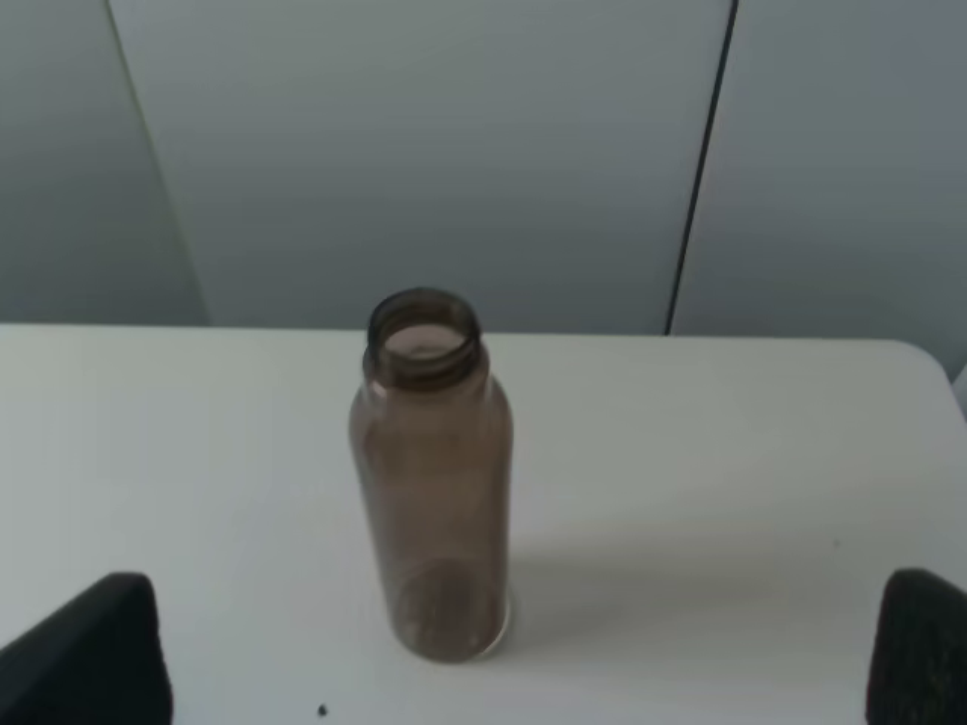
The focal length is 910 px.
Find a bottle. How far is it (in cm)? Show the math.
Position in the image: (434, 484)
Endpoints: (358, 475), (509, 475)
Span in pixels = 509 - 358 = 151 px
True span ~ 5.9 cm
Distance from the camera = focal length * true span / span in pixels = 910 * 5.9 / 151 = 35.6 cm
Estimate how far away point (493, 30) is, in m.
0.587
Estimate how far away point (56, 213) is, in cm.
73.7
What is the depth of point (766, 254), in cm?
70.7
